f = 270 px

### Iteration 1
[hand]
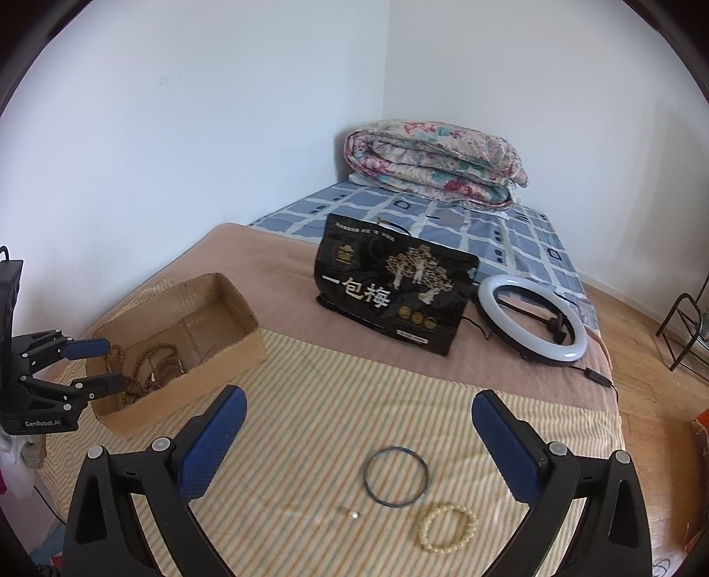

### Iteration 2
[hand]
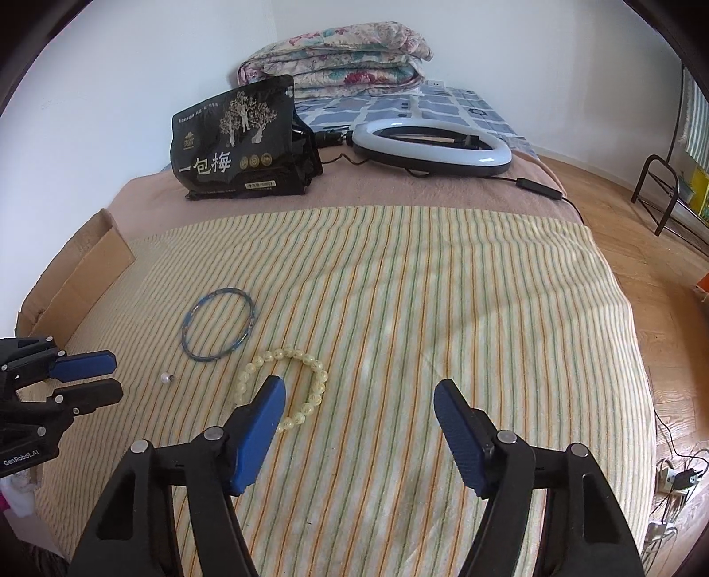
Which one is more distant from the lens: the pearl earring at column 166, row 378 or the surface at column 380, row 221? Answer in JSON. {"value": "surface at column 380, row 221"}
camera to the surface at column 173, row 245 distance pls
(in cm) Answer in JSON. {"value_cm": 27.9}
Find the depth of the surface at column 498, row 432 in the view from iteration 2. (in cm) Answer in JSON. {"value_cm": 7.3}
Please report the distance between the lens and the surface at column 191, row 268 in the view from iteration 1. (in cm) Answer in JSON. {"value_cm": 51.8}
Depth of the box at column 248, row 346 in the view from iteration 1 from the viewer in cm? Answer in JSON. {"value_cm": 31.2}
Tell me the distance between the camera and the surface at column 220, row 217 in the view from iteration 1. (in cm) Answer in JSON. {"value_cm": 64.4}
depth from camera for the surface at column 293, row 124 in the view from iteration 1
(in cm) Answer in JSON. {"value_cm": 73.6}
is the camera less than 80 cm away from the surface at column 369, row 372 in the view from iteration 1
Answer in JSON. {"value": true}
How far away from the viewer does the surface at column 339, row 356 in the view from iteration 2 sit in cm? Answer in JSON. {"value_cm": 17.3}
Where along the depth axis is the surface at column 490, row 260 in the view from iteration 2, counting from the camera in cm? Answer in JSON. {"value_cm": 20.7}
